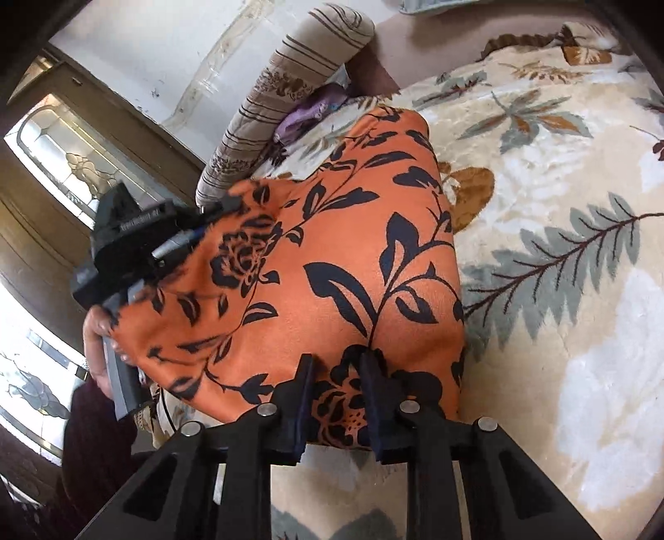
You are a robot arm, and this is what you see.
Quick one: how much further out is the purple cloth at x=311, y=110 than the spot at pixel x=216, y=218?
A) 50.3 centimeters
B) 28.9 centimeters
Answer: B
is the spot at pixel x=235, y=133 nearer to camera compared to the striped bolster pillow at x=291, y=87
A) Yes
B) No
Answer: B
If I drew a straight line from the spot at pixel x=394, y=197 to the purple cloth at x=311, y=110, how long would it be?
A) 51.8 centimeters
B) 353.5 centimeters
C) 186.4 centimeters
D) 98.3 centimeters
Answer: A
Which is nearer to the camera, would you say: the spot at pixel x=296, y=228 or the spot at pixel x=410, y=386?
A) the spot at pixel x=296, y=228
B) the spot at pixel x=410, y=386
Answer: B
